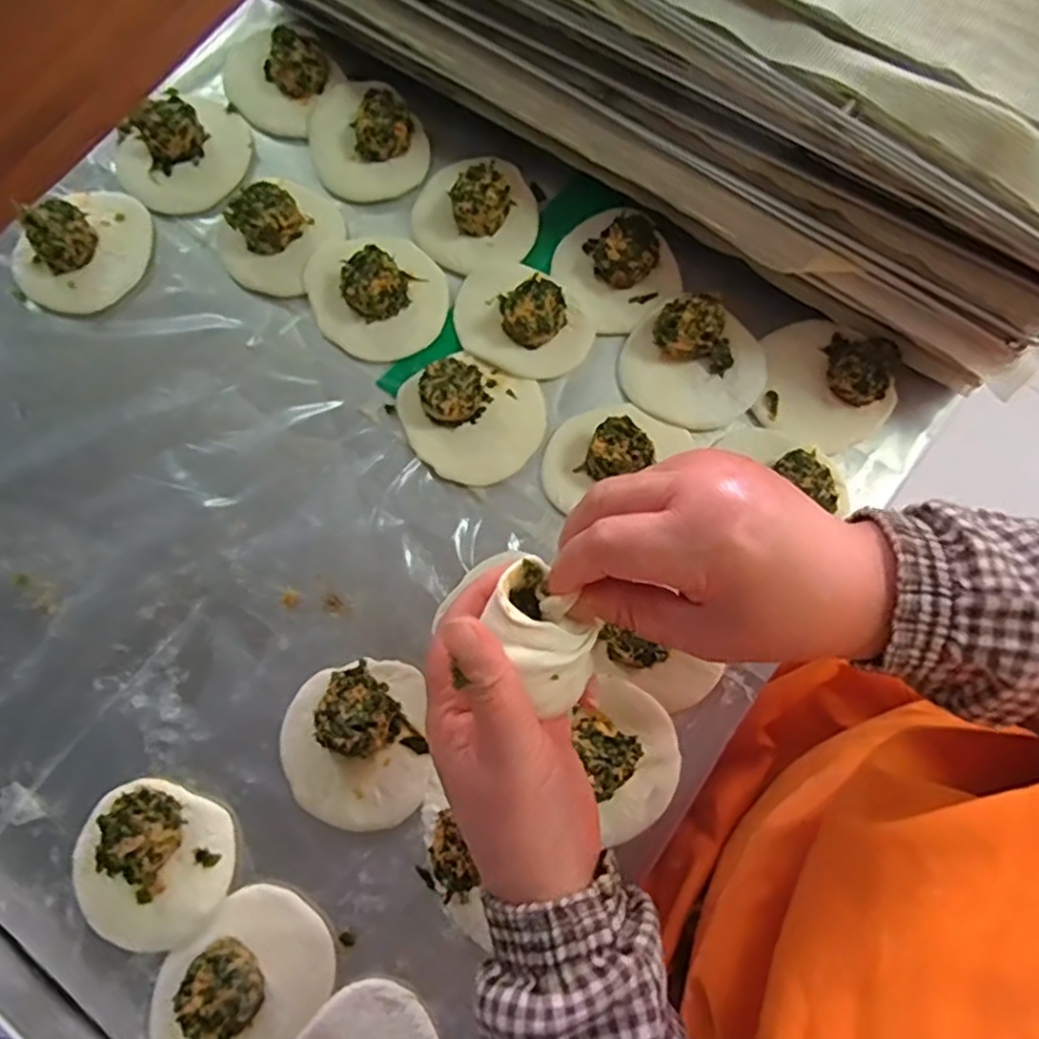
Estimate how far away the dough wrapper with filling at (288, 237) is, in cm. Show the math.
Opposite edges: (215, 238), (346, 238)
True size: about 8.9 cm
Size in the image = 346 - 215 = 131 px
Focal length: about 690 px
Depth = focal length * true size / size in the image = 690 * 8.9 / 131 = 46.9 cm
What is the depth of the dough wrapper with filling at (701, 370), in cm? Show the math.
Opposite edges: (647, 318), (738, 418)
True size: about 8.7 cm
Size in the image = sqrt((738 - 647)^2 + (418 - 318)^2) = 135 px
Depth = focal length * true size / size in the image = 690 * 8.7 / 135 = 44.5 cm
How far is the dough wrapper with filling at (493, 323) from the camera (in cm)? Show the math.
Opposite edges: (453, 325), (594, 326)
True size: about 9.2 cm
Size in the image = sqrt((594 - 453)^2 + (326 - 325)^2) = 141 px
Depth = focal length * true size / size in the image = 690 * 9.2 / 141 = 45.0 cm
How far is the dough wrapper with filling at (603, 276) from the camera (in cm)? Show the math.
Opposite edges: (581, 223), (649, 312)
True size: about 7.5 cm
Size in the image = sqrt((649 - 581)^2 + (312 - 223)^2) = 112 px
Depth = focal length * true size / size in the image = 690 * 7.5 / 112 = 46.2 cm
